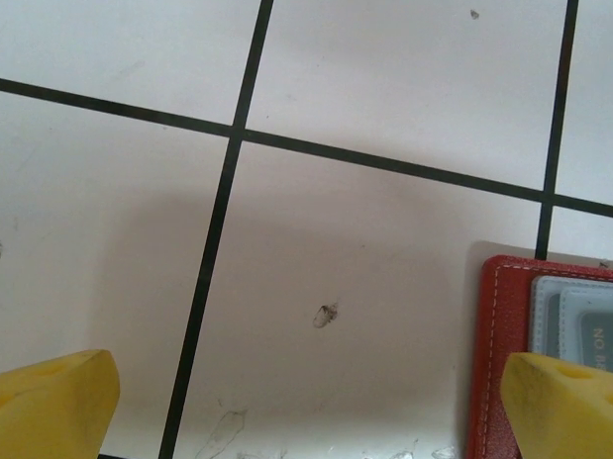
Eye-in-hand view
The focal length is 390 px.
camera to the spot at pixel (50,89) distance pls 4.6 inches
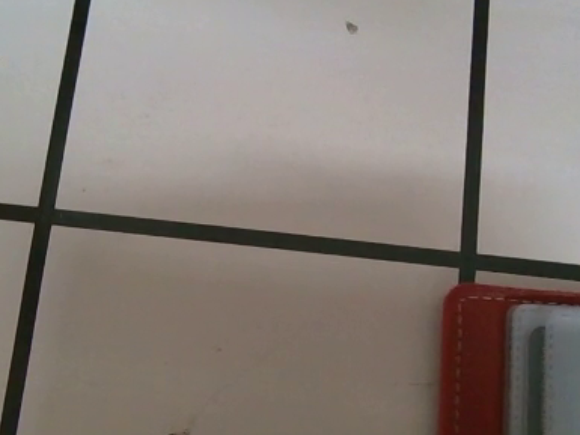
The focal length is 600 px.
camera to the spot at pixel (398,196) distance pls 5.6 inches
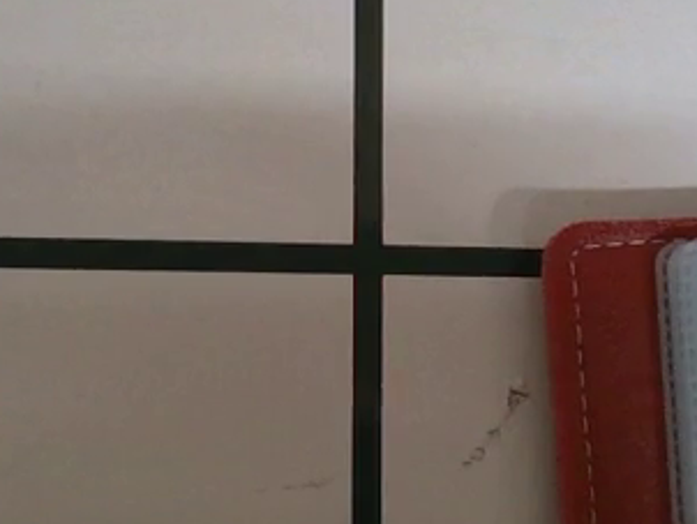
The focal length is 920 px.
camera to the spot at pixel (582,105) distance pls 5.0 inches
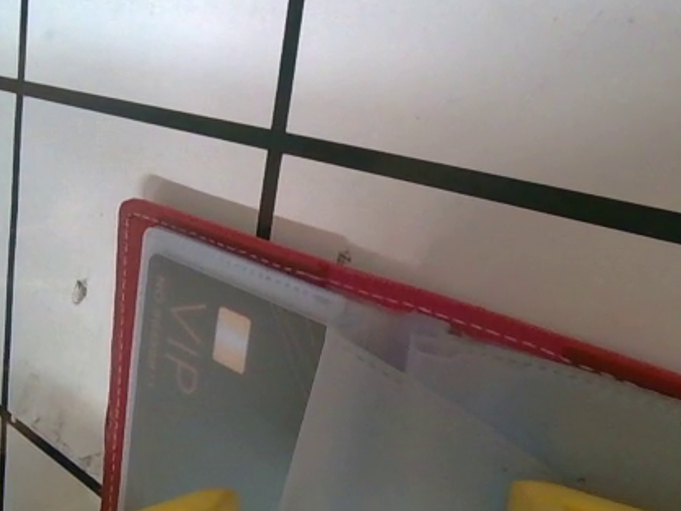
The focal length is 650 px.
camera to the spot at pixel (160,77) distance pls 5.7 inches
